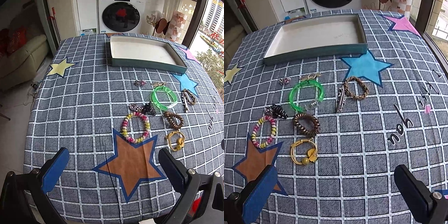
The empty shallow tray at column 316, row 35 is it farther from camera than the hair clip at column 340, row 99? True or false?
True
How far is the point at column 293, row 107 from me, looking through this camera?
283 millimetres
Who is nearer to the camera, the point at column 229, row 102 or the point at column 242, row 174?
The point at column 242, row 174
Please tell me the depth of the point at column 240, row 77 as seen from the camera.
379 millimetres
